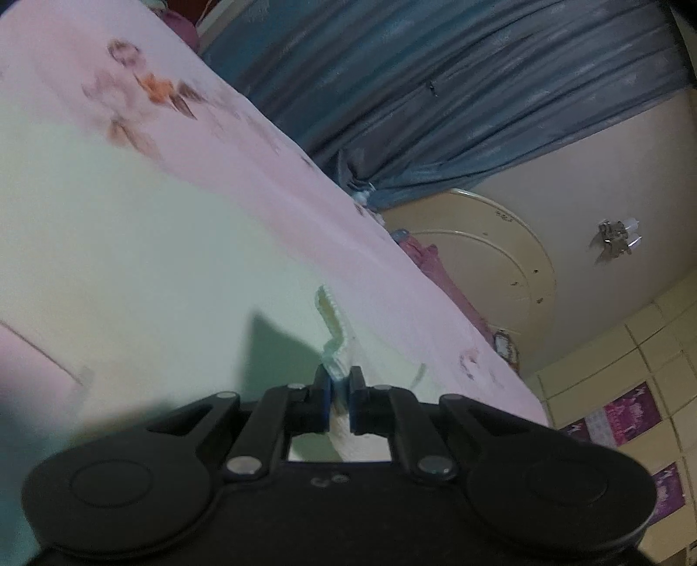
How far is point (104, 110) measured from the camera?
0.477 feet

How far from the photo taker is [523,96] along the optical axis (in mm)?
1091

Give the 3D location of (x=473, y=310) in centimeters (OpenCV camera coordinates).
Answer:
(81.2, 9.7, 188.7)

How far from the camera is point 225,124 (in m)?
0.254

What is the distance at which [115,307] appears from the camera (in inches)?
4.57

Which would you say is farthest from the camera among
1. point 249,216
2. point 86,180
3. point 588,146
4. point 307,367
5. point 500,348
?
point 500,348

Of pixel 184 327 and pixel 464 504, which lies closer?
pixel 464 504

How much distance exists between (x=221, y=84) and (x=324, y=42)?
3.434 ft

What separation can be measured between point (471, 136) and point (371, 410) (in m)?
1.488

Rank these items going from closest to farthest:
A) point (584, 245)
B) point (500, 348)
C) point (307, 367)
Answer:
1. point (307, 367)
2. point (584, 245)
3. point (500, 348)

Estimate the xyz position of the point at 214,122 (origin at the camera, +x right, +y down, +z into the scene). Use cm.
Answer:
(-11.2, -15.2, 24.2)

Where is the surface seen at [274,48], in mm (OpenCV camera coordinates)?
(-271, -994, 1008)

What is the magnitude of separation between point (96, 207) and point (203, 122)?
14.3cm

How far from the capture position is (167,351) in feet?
0.422

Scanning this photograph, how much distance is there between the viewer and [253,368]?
6.47 inches

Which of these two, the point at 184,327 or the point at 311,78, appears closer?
the point at 184,327

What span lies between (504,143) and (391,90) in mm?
585

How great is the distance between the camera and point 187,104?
0.217 meters

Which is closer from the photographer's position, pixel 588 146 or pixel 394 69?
pixel 394 69

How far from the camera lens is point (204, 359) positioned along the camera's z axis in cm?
14.3

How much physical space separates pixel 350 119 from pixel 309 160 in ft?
3.386

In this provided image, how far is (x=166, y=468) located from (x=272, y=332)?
0.449ft

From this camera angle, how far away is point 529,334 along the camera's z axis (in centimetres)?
206.3
